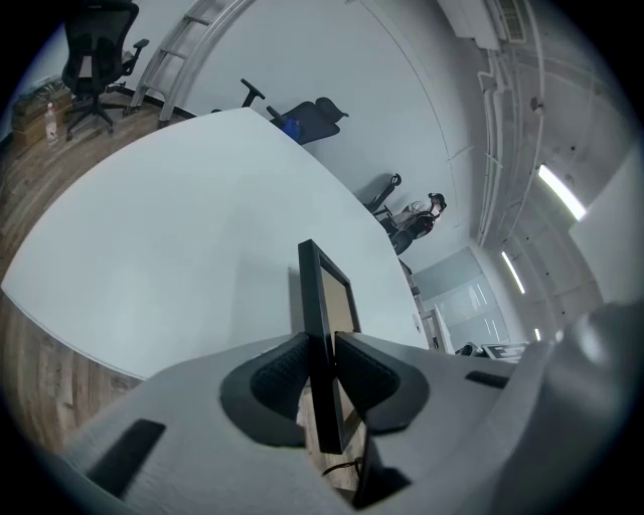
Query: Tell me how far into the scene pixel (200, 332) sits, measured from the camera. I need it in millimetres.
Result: 82 millimetres
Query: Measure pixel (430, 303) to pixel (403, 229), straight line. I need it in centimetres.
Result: 396.4 centimetres
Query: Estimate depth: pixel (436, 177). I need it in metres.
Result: 2.184 metres
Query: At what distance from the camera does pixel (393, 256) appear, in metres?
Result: 0.626 metres
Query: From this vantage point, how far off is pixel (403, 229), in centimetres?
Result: 212.7 centimetres
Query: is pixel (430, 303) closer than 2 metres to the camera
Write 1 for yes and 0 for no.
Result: 0
